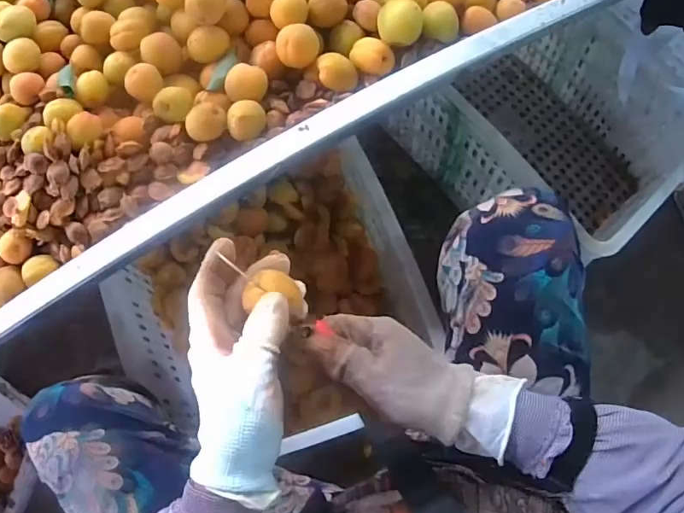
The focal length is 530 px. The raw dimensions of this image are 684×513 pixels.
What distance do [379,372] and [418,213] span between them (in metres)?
0.63

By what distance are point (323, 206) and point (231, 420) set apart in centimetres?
47.4

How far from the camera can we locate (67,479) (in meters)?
0.36

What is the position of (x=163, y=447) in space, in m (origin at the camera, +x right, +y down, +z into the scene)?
(-0.146, 0.162, 0.403)

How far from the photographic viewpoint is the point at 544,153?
0.92 metres

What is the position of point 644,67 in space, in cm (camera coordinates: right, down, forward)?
(49.7, -30.1, 69.4)

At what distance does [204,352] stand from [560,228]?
0.29 meters

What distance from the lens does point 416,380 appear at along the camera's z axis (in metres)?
0.32

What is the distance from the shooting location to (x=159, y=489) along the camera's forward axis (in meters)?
0.38

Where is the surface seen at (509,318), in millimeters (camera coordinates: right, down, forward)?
(135, 45, 400)

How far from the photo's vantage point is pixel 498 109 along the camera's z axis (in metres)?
0.96

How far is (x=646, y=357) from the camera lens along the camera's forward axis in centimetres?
89.1

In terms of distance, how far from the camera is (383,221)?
0.62 meters

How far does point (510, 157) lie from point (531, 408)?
16.28 inches

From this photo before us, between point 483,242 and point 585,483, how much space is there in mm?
201

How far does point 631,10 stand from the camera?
0.67 metres

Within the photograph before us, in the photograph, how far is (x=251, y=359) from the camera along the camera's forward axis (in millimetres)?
306
